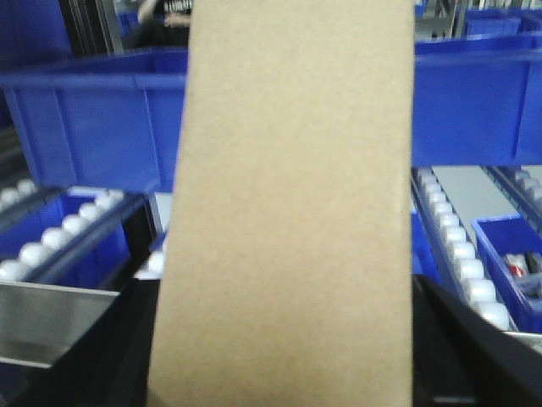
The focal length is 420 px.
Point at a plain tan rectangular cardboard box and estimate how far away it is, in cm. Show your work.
Position in the image: (288, 213)
Edge pixels: (174, 202), (410, 204)
Size in the image = √((410 − 174)² + (204 − 202)²) = 236 px
True size ≈ 4.6 cm
Distance = focal length × true size / size in the image = 420 × 4.6 / 236 = 8.2 cm
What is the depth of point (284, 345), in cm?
7.6
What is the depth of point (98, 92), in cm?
55.4
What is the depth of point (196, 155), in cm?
8.4
